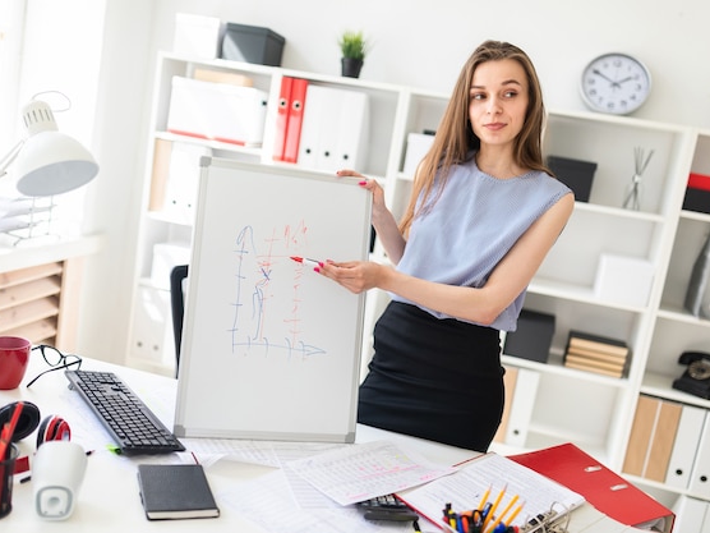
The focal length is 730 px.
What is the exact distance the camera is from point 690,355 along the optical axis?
3280mm

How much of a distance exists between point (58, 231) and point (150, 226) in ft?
1.47

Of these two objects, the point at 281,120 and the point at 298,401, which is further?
the point at 281,120

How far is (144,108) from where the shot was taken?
3700 millimetres

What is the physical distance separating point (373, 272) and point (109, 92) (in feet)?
7.51

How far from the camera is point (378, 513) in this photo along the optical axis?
1.28m

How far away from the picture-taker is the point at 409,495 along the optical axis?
4.45ft

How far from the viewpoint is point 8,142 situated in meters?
3.19

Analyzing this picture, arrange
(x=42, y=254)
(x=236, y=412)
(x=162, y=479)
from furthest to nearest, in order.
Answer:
(x=42, y=254), (x=236, y=412), (x=162, y=479)

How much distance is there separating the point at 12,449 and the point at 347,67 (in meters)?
2.51

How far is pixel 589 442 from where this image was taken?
3489 mm

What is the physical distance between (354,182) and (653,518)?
0.91 meters

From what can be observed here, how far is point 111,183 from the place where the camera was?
356cm

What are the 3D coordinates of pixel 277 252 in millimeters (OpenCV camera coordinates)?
(-165, -30, 1558)

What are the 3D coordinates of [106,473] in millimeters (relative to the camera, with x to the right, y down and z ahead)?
(-445, 371, 1301)

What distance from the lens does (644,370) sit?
10.4 ft

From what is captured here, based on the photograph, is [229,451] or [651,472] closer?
[229,451]

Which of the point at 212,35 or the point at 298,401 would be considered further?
the point at 212,35

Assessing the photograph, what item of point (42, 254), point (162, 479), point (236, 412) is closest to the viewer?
point (162, 479)

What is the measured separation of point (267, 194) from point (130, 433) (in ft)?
1.83

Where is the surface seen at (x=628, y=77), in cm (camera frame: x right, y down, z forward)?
(119, -82, 318)

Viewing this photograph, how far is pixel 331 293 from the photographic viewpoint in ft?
5.25

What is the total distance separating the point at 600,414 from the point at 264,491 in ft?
8.40
